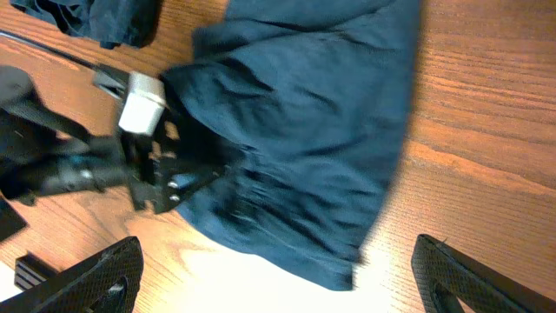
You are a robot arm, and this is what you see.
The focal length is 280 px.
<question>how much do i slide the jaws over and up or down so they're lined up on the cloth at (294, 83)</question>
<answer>right 0.8 in, up 0.5 in</answer>
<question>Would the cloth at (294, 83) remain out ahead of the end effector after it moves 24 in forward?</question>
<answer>no</answer>
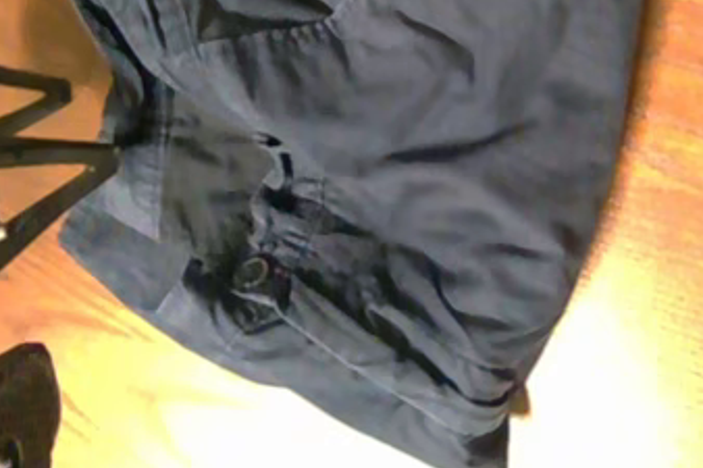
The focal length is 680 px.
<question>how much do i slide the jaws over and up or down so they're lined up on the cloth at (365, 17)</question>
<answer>left 0.4 in, up 0.2 in</answer>
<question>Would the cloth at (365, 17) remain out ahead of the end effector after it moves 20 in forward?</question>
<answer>no</answer>
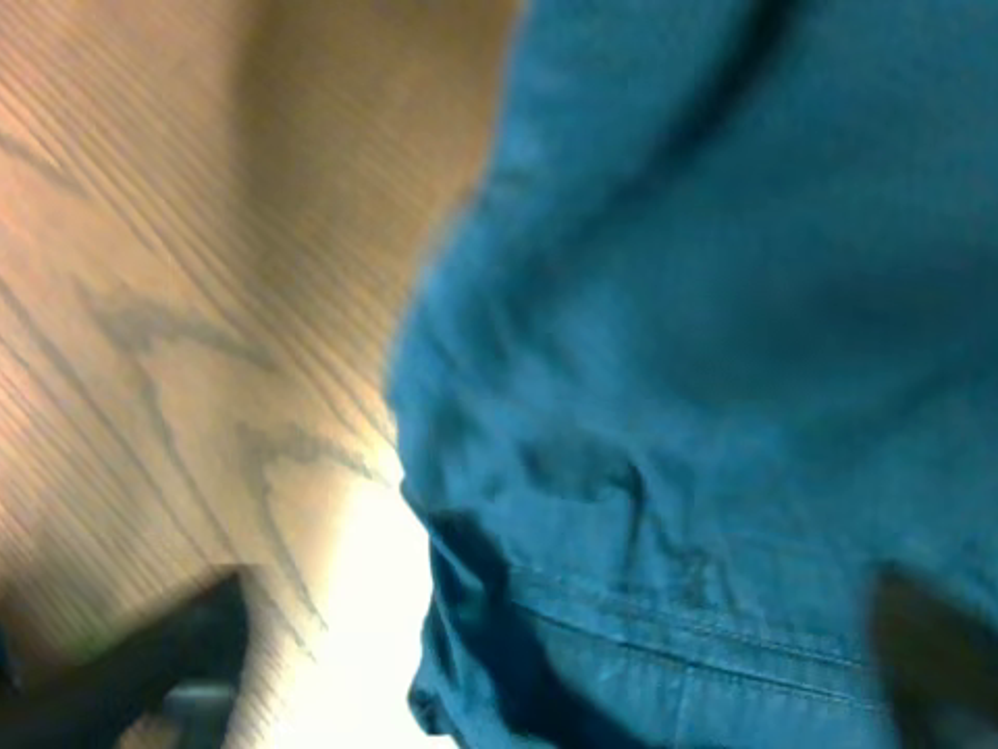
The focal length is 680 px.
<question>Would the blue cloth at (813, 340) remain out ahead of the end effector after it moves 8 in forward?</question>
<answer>no</answer>
